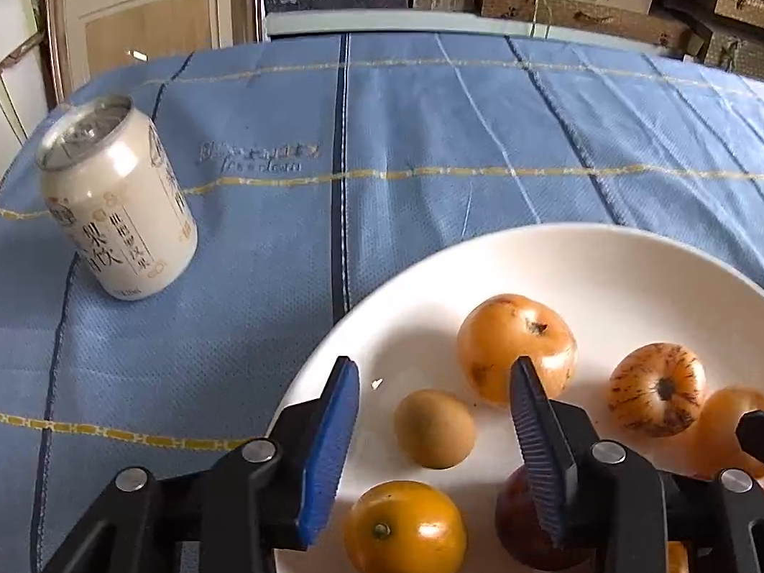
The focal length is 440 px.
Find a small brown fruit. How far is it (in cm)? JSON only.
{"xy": [433, 427], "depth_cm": 13.8}
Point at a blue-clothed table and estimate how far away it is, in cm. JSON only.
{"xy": [505, 125], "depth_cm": 30.8}
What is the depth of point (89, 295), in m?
0.188
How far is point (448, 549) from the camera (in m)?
0.105
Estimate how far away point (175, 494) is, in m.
0.067
